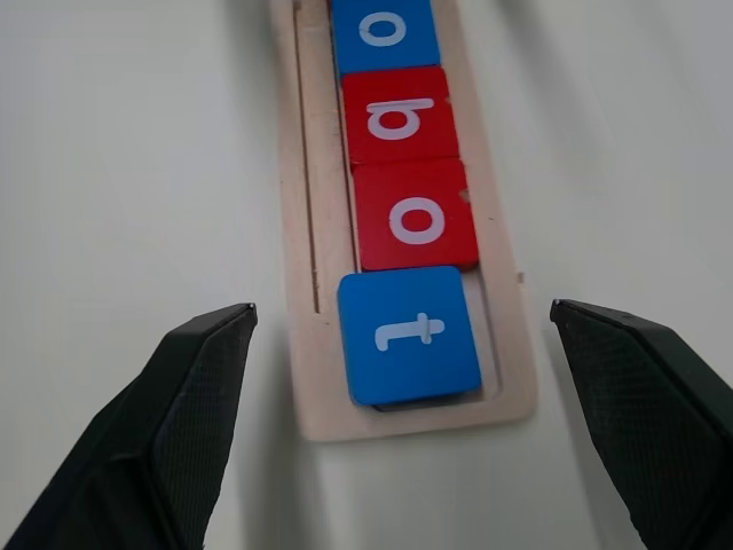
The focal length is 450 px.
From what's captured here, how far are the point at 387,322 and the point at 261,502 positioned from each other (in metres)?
0.051

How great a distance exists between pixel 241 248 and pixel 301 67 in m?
0.054

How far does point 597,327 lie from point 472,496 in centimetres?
4.9

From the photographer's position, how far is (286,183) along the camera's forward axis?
120 mm

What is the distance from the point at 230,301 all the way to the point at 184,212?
2.9 centimetres

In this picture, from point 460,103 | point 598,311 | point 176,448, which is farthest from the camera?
point 460,103

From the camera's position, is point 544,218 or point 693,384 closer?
point 693,384

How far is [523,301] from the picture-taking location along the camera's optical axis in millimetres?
113

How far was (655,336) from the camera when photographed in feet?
0.238

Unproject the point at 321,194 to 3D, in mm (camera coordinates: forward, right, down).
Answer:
(117, -10, -21)

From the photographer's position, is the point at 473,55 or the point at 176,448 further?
the point at 473,55

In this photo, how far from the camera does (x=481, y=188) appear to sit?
4.55 inches

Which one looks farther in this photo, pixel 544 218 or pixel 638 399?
pixel 544 218

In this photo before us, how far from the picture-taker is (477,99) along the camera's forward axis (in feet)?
0.406

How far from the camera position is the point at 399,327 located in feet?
0.322

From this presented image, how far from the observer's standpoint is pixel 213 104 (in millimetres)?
133

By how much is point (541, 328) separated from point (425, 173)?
0.048 meters

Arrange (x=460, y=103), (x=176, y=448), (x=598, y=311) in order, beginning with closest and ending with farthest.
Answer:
(x=176, y=448) → (x=598, y=311) → (x=460, y=103)

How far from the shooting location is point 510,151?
4.98 inches

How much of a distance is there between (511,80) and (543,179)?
0.107ft

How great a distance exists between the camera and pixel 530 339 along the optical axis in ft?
0.363

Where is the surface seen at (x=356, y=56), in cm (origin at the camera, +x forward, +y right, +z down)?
(11.8, -0.1, -5.7)

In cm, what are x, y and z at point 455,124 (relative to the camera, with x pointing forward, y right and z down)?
(11.3, 2.4, -3.8)
